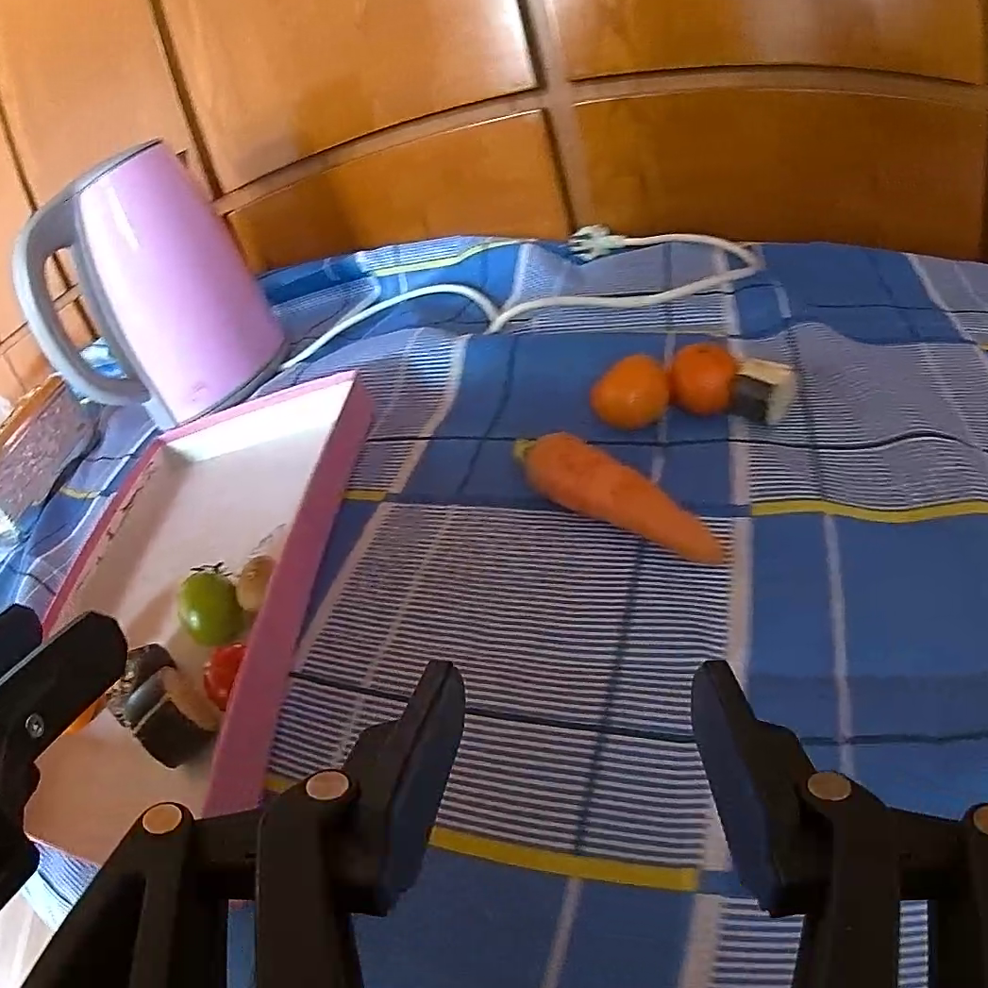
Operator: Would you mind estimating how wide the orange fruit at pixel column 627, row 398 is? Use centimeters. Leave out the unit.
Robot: 4.0
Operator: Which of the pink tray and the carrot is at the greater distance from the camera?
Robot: pink tray
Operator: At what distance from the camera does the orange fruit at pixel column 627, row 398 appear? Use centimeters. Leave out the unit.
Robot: 28.2
